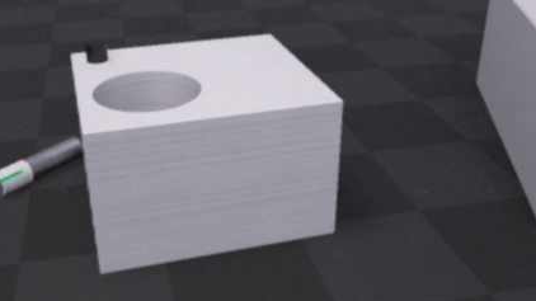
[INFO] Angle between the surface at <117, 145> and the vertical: 0°
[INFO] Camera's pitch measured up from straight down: 62°
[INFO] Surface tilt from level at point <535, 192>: 90°
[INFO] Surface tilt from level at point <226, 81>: 0°
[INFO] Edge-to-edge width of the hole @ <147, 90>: 4.0 cm
